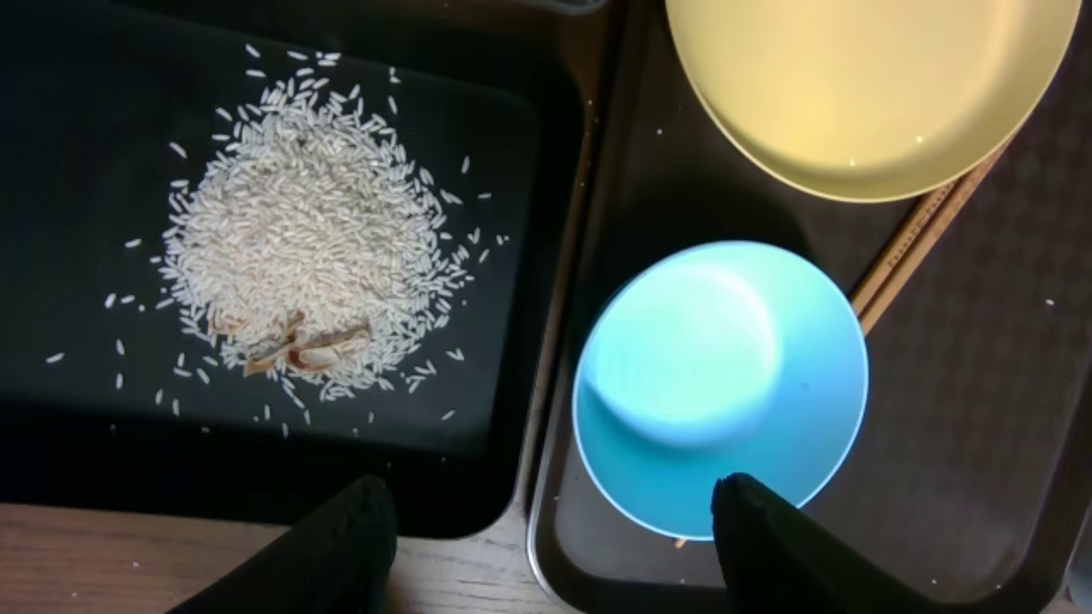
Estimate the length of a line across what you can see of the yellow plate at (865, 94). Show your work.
Physical size ≈ 15.0 cm
Edges: (702, 101), (1036, 101)
Apparent size = 1036 − 702 = 334 px
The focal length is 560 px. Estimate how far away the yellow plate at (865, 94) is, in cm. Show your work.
Depth = focal length × physical size ÷ apparent size = 560 × 15.0 ÷ 334 = 25.1 cm
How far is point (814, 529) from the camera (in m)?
0.071
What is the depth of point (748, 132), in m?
0.242
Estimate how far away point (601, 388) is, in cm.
25.3
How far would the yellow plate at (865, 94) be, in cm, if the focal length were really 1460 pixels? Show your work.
Depth = focal length × physical size ÷ apparent size = 1460 × 15.0 ÷ 334 = 65.6 cm
